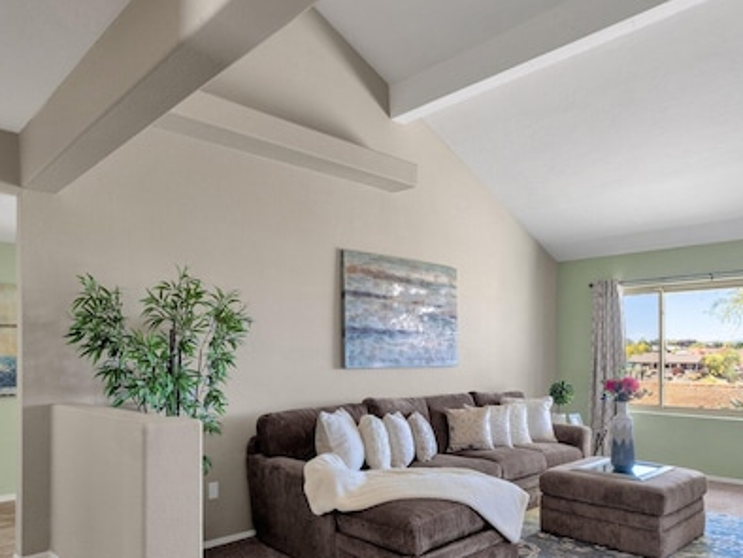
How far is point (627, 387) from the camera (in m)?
4.203
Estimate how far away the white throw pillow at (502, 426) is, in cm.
507.8
